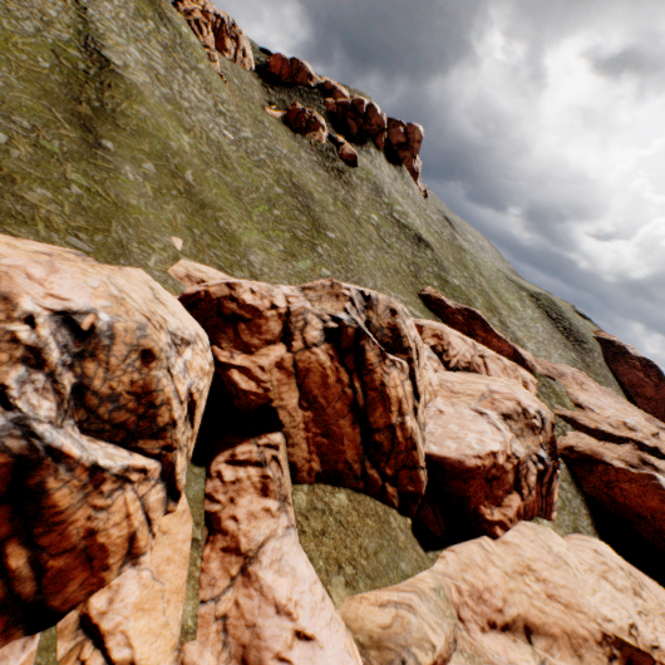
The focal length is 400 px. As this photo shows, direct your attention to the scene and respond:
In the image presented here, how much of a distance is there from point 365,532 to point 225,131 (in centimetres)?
4118

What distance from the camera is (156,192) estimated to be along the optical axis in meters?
28.1

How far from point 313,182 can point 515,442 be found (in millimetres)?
36817

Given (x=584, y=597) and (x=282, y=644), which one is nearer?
(x=282, y=644)

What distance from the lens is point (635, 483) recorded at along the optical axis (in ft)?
115

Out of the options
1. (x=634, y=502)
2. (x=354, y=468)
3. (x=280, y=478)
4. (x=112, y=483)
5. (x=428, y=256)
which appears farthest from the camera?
(x=428, y=256)

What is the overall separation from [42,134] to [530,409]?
3689 centimetres

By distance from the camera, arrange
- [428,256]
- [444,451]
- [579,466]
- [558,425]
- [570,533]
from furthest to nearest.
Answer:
1. [428,256]
2. [558,425]
3. [579,466]
4. [570,533]
5. [444,451]

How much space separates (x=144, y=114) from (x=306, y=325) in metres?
23.1

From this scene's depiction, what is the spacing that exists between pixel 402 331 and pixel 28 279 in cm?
1913

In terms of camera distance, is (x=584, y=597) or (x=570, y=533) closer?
(x=584, y=597)

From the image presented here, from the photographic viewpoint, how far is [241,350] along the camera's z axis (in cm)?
1975

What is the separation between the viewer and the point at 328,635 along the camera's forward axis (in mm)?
13661

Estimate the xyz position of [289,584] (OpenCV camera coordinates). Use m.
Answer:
(-1.65, 9.62, 14.83)

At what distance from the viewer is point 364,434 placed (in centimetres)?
2158

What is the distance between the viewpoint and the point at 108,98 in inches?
1191

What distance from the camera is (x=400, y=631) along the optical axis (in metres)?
15.0

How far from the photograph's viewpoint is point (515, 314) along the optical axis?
212 feet

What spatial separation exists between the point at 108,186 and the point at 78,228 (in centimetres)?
492

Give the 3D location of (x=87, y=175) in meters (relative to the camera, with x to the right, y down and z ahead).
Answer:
(-14.72, -9.40, 24.55)

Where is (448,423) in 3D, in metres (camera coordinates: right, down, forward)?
(8.02, 6.32, 27.48)

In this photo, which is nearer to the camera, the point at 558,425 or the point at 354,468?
the point at 354,468

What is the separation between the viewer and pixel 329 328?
21574 millimetres
